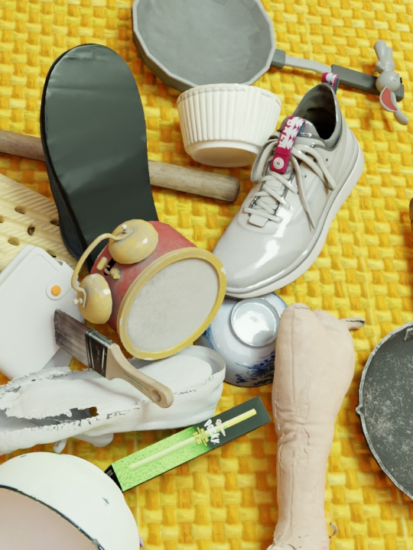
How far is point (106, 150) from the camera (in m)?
0.657
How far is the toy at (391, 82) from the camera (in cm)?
85.2
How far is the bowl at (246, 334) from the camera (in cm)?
72.1
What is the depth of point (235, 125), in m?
0.741
